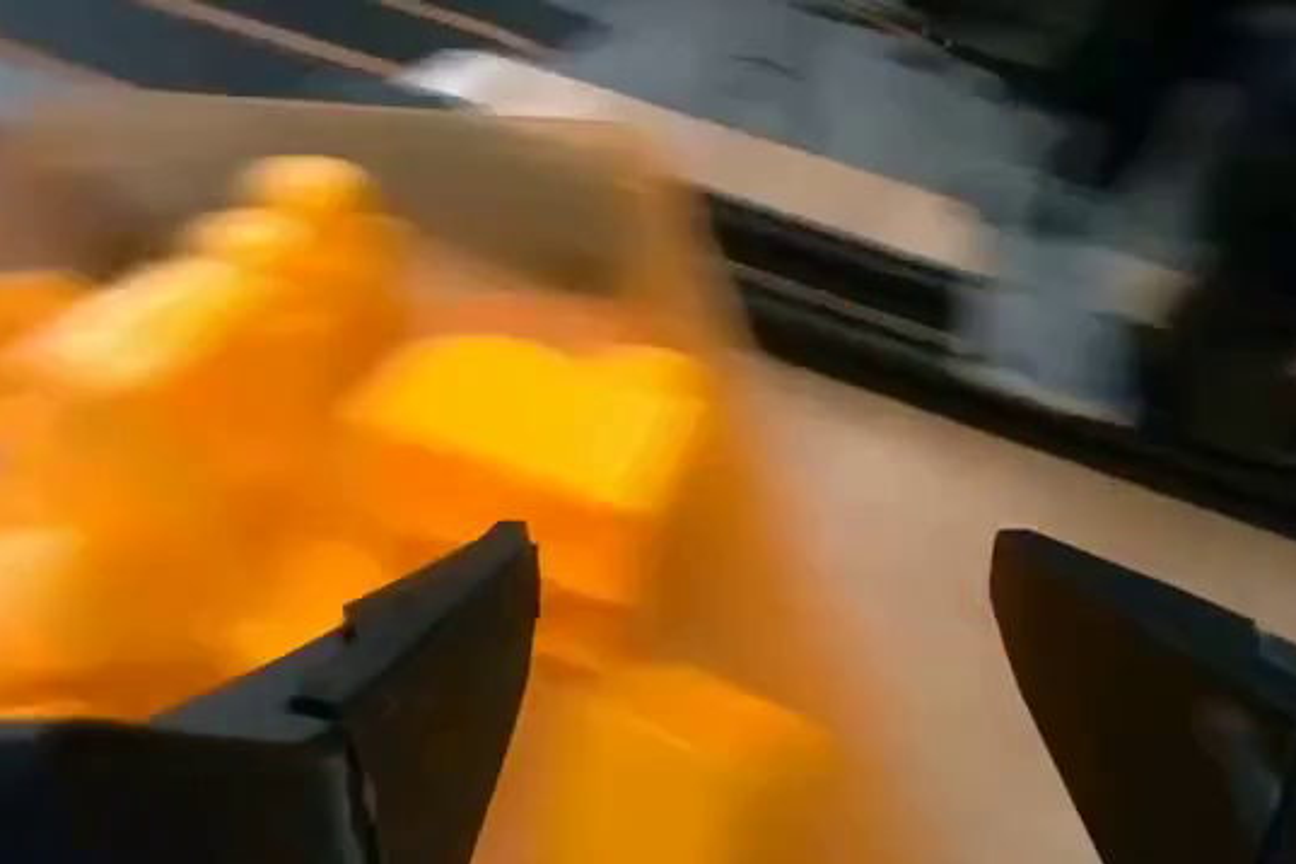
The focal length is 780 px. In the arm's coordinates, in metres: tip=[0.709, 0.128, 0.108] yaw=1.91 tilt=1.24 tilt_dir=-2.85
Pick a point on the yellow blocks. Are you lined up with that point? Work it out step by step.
Yellow blocks: at (498, 435)
Going straight down, the gripper lands at: (717, 745)
Error right in the image ≈ -0.048 m
Error up in the image ≈ 0.055 m
Image right, in the arm's axes = (cos(yaw), sin(yaw)) = (cos(1.91), sin(1.91)) = (-0.333, 0.943)
Image up, in the arm's axes = (-sin(yaw), cos(yaw)) = (-0.943, -0.333)
Move = error right × image right + error up × image up = -0.048 × (-0.333, 0.943) + 0.055 × (-0.943, -0.333) = (-0.036, -0.064) m
New position = tip + move = (0.709, 0.128) + (-0.036, -0.064) = (0.673, 0.064) m
Distance to move = √((-0.036)² + (-0.064)²) = 0.073 m
Lined up (within 0.02 m)? 0.073 ≥ 0.02, so no
